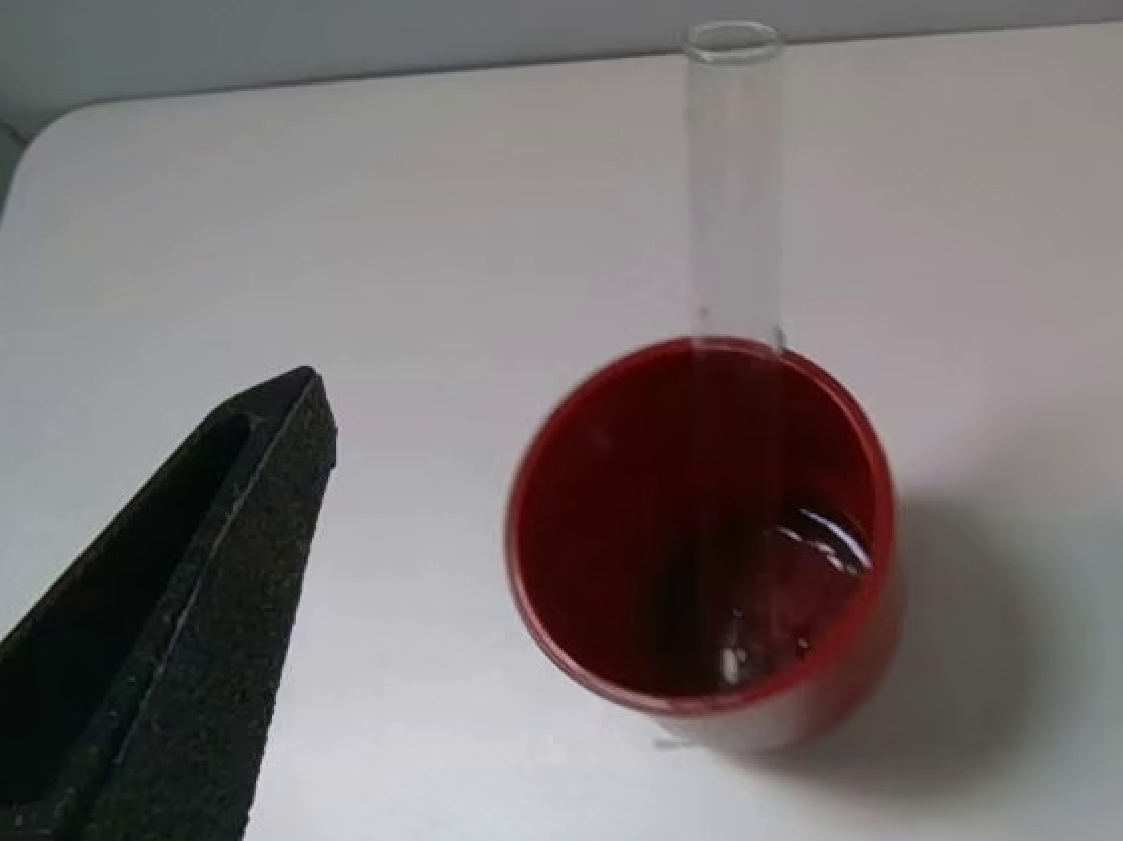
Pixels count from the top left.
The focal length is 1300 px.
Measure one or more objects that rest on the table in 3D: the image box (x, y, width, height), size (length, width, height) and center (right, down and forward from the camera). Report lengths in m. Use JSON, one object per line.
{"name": "red cup", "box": [505, 338, 399, 414], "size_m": [0.086, 0.081, 0.088], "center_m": [0.041, 0.040, 0.309]}

